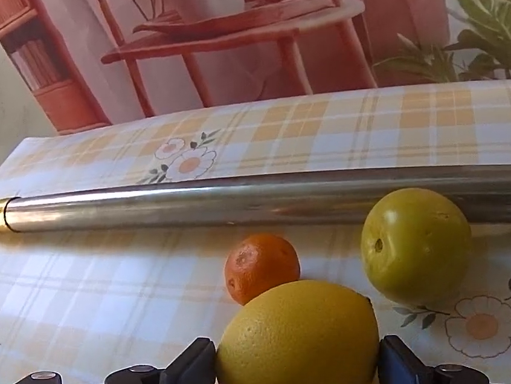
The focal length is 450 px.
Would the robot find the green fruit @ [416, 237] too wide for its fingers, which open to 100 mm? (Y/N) N
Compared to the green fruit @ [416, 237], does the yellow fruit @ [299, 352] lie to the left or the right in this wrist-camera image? left
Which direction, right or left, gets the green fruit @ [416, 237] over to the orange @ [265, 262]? left
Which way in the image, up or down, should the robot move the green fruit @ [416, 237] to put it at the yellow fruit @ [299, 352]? down
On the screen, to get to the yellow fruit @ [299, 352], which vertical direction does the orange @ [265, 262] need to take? down
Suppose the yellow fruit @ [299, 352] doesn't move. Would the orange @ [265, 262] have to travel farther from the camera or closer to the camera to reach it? closer
